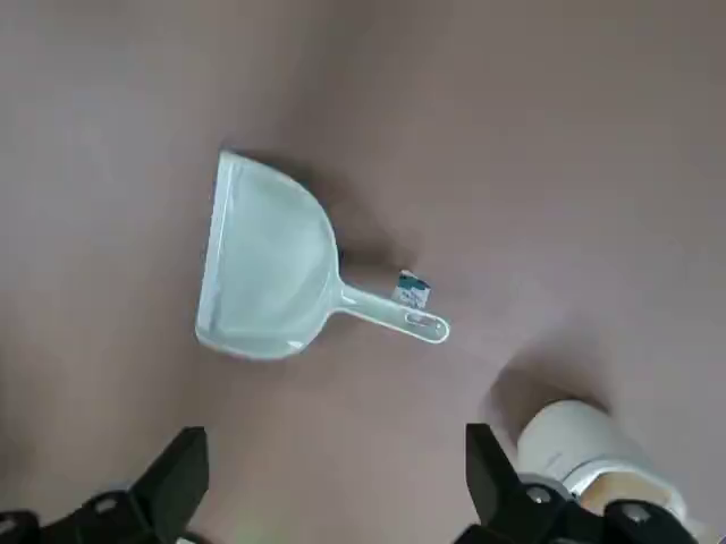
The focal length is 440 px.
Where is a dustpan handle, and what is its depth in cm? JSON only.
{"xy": [369, 306], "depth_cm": 53.2}
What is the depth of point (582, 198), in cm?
49.1
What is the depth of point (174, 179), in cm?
50.7
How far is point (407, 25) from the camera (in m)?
0.453
